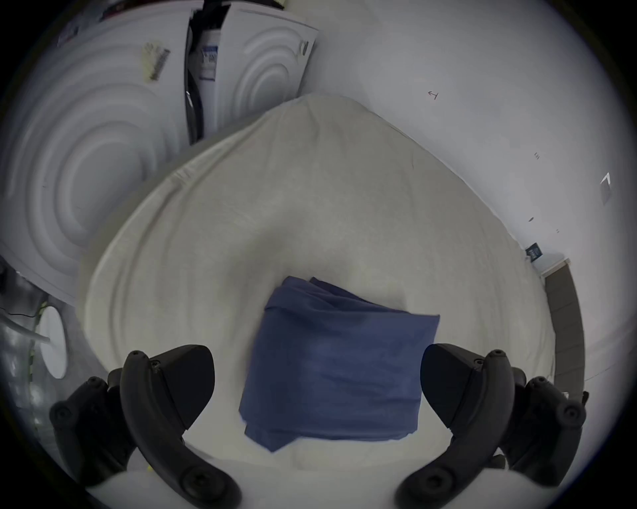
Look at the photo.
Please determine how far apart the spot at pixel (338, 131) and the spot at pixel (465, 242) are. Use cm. approximately 52.0 centimetres
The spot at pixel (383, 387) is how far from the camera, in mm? approximately 216 millimetres
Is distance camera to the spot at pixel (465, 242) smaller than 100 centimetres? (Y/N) Y
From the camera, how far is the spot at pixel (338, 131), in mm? approximately 512 millimetres
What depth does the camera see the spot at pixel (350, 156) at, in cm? approximately 44.8 centimetres
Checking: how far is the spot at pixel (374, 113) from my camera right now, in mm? approximately 791 millimetres
